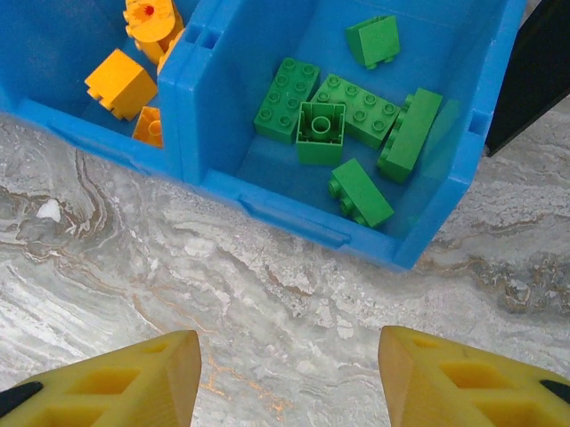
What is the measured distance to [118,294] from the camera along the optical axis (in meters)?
0.27

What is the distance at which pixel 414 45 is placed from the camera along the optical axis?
297 mm

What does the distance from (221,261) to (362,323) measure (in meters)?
0.11

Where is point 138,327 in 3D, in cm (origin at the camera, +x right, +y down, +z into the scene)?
(-11.1, 8.5, 25.9)

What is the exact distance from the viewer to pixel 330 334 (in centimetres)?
24.8

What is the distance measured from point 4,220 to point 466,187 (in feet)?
1.13

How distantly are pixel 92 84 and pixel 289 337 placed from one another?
0.25 meters

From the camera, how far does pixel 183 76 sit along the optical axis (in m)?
0.18

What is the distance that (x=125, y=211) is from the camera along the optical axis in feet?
0.93

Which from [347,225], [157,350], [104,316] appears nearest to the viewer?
[157,350]

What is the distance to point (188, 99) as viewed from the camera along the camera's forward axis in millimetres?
183

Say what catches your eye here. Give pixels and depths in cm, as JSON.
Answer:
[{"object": "marble table", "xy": [134, 267], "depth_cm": 27.0}]

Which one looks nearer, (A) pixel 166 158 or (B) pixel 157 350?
(B) pixel 157 350

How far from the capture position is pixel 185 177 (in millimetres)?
225

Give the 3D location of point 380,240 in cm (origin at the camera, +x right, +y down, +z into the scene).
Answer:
(5.6, 1.6, 20.6)

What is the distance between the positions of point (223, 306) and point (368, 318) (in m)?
0.11

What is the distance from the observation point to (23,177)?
297mm

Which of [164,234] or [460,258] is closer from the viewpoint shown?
[460,258]
